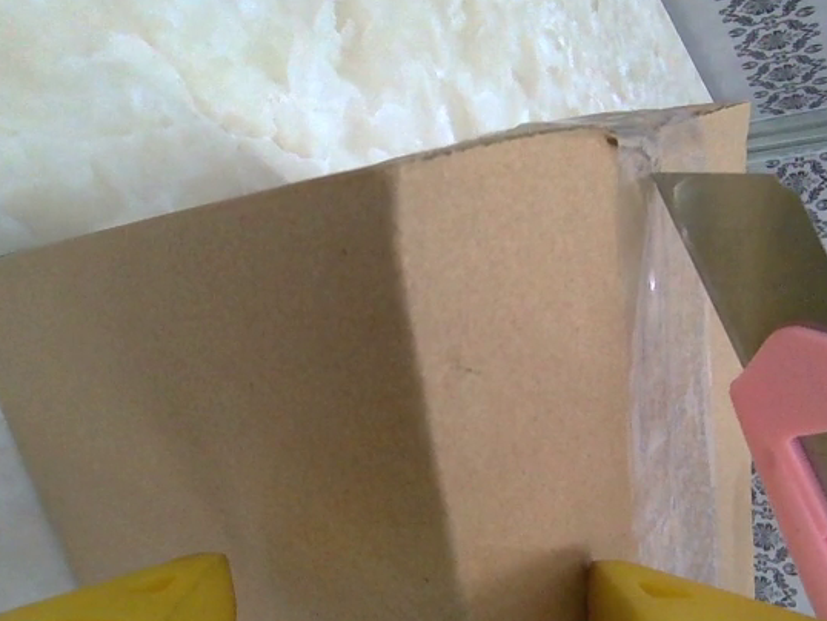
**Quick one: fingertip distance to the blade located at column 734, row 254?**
Around 0.08 m to the blade located at column 734, row 254.

